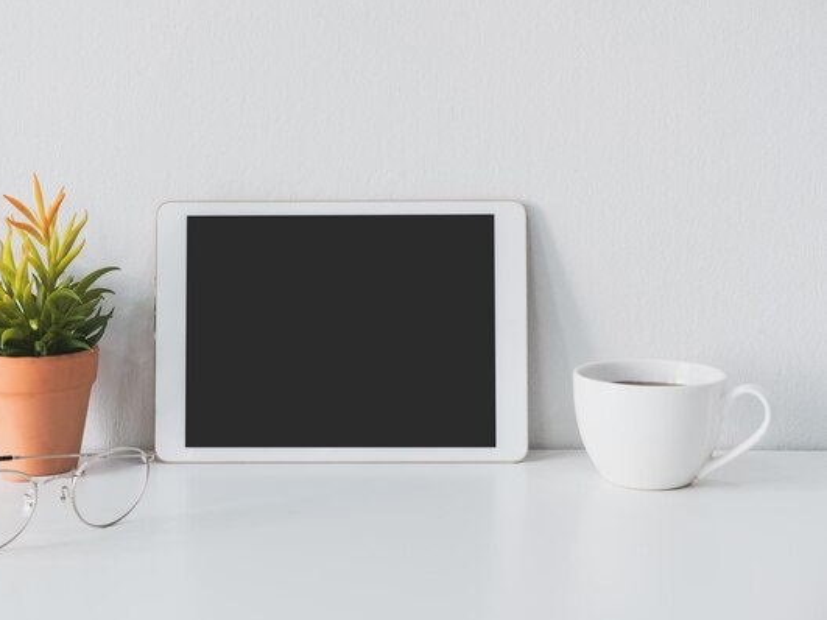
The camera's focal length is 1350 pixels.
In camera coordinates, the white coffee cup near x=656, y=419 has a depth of 80.8 cm.
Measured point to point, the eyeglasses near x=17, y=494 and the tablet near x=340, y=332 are 23.0 cm apart.
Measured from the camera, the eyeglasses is 83.1 cm away.
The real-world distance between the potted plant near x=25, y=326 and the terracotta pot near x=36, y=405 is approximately 5.0 cm.
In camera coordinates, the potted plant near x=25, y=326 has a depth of 84.5 cm.
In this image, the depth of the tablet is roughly 89.4 cm.
